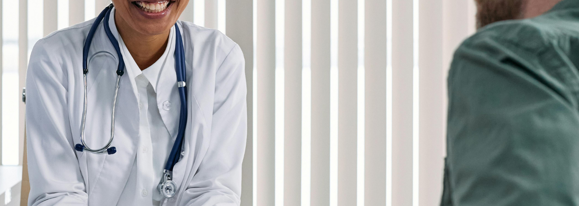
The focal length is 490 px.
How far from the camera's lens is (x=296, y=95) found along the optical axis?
92.2 inches

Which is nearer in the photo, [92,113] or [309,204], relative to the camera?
[92,113]

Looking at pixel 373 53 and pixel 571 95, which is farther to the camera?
pixel 373 53

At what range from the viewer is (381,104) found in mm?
2340

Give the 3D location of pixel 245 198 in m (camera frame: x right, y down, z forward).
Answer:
(-0.21, 0.46, 2.38)

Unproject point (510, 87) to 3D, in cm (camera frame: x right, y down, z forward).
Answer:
(19, -1, 43)

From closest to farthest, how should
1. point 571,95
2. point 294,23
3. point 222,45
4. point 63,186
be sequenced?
point 571,95 → point 63,186 → point 222,45 → point 294,23

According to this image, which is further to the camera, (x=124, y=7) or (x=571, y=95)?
(x=124, y=7)

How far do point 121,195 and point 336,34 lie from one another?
54.0 inches

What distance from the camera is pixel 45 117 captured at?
1196 millimetres

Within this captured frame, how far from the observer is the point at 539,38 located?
1.47 feet

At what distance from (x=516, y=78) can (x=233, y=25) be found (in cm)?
197

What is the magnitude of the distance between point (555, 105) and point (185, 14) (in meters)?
2.08

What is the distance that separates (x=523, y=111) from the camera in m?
0.40

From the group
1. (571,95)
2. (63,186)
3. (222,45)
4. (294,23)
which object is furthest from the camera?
(294,23)

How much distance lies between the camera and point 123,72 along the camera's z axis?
1.27 meters

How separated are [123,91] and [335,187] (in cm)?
136

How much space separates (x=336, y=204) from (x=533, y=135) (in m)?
2.05

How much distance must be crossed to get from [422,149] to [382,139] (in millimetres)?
208

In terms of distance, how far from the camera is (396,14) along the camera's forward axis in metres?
2.32

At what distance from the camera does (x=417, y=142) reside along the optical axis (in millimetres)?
2400

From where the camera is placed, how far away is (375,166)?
2366mm

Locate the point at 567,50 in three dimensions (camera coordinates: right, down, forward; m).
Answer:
(0.26, -0.05, 0.45)
